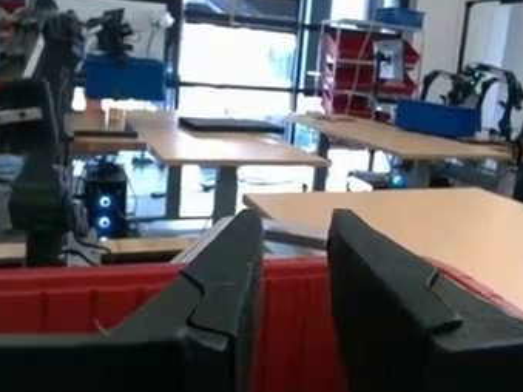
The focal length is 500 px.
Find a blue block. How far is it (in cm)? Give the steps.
Location: (435, 119)
Endpoints: (395, 113), (480, 126)
Size in pixels = √((480 − 395)² + (126 − 113)²) = 86 px
Actual size ≈ 55.5 cm
Depth = focal length × actual size ÷ size in pixels = 500 × 55.5 ÷ 86 = 322.7 cm
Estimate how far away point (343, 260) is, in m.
0.089
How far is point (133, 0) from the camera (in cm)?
471.1
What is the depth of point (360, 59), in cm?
463.9
